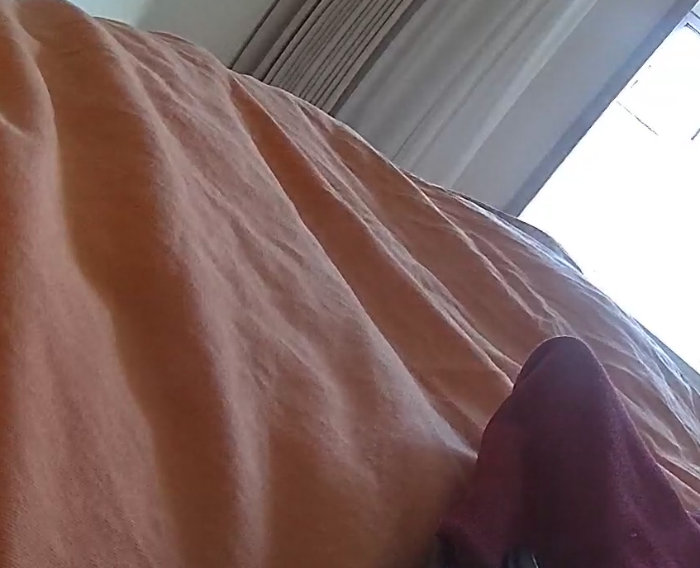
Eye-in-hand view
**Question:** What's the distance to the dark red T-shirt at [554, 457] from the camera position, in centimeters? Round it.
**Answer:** 17 cm

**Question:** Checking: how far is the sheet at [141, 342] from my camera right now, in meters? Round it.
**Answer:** 0.13 m

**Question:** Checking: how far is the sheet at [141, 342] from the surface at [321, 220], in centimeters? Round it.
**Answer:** 18 cm

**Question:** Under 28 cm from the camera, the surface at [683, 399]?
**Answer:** no

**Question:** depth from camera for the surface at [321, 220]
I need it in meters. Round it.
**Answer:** 0.30 m

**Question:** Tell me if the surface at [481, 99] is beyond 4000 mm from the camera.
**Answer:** no

